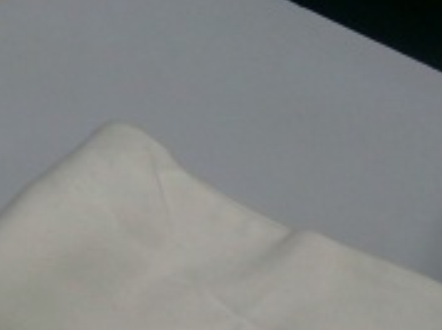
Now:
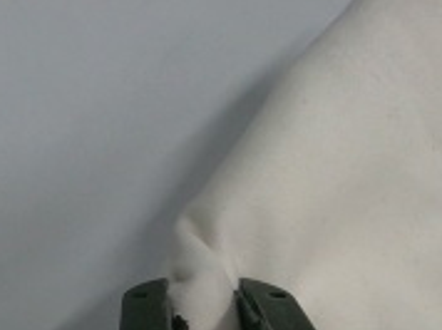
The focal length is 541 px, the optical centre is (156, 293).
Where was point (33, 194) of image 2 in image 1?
out of view
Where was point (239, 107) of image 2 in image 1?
hidden
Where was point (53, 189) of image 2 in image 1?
out of view
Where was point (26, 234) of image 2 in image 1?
out of view
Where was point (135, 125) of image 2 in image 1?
out of view
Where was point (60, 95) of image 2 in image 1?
out of view
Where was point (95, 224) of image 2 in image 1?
out of view
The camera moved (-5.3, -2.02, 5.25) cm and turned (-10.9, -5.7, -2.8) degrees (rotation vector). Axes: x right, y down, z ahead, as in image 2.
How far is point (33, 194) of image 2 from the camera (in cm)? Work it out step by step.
Same point in image 1: out of view, so can't triangulate
Estimated depth ≈ 13.7 cm
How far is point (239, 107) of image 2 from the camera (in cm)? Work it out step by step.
Same point in image 1: hidden, so can't triangulate
Estimated depth ≈ 16.1 cm
